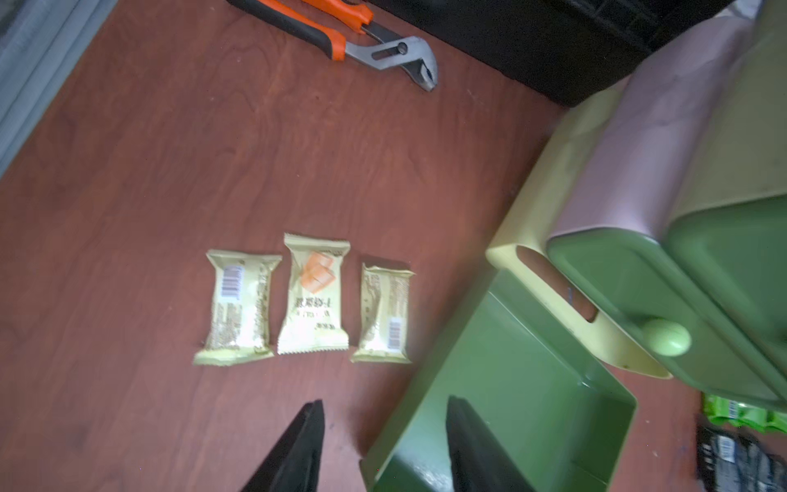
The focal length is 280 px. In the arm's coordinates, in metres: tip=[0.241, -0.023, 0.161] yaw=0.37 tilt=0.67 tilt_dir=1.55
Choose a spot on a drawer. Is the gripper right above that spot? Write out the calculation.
Drawer: at (532, 383)
Spot straight below the gripper: (339, 338)
Gap right in the picture: about 0.202 m
Gap up in the picture: about -0.055 m
Picture right, in the arm's axes = (cos(yaw), sin(yaw)) = (cos(0.37), sin(0.37)) = (0.932, 0.362)
Picture up, in the arm's axes = (-sin(yaw), cos(yaw)) = (-0.362, 0.932)
Move = gap right * picture right + gap up * picture up = 0.202 * (0.932, 0.362) + (-0.055) * (-0.362, 0.932) = (0.208, 0.022) m
Goal = tip + move = (0.241, -0.023) + (0.208, 0.022) = (0.449, -0.001) m
Distance to move = sqrt(0.208^2 + 0.022^2) = 0.209 m
Lined up (within 0.02 m)? 0.209 >= 0.02, so no
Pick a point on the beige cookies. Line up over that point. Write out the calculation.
Beige cookies: at (314, 293)
Spot straight below the gripper: (339, 338)
Gap right in the picture: about -0.022 m
Gap up in the picture: about 0.035 m
Picture right, in the arm's axes = (cos(yaw), sin(yaw)) = (cos(0.37), sin(0.37)) = (0.932, 0.362)
Picture up, in the arm's axes = (-sin(yaw), cos(yaw)) = (-0.362, 0.932)
Move = gap right * picture right + gap up * picture up = -0.022 * (0.932, 0.362) + 0.035 * (-0.362, 0.932) = (-0.033, 0.025) m
Goal = tip + move = (0.241, -0.023) + (-0.033, 0.025) = (0.208, 0.002) m
Distance to move = sqrt((-0.033)^2 + 0.025^2) = 0.041 m
Lined up to begin with (within 0.02 m)? 0.041 >= 0.02, so no
